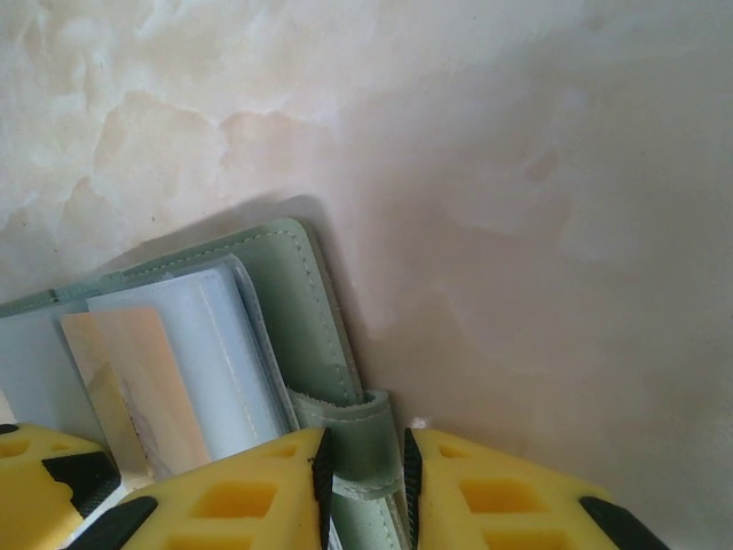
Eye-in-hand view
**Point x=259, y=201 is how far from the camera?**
Looks like 100 mm.

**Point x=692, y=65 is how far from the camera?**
Looks like 61 mm.

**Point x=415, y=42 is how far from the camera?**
Looks like 76 mm.

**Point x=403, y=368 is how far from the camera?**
Looks like 95 mm.

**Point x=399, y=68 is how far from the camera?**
Looks like 78 mm.

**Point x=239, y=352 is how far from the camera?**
Looks like 94 mm.

